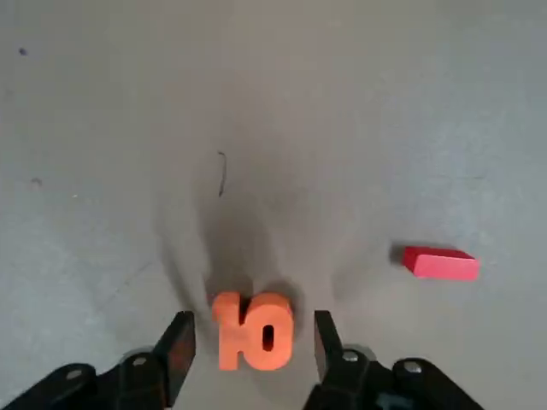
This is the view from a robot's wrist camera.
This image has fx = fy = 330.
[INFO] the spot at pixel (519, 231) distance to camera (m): 0.17
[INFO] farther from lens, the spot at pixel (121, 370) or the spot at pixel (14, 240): spot at pixel (14, 240)
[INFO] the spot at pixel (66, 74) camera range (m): 0.14
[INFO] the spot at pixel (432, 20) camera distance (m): 0.14
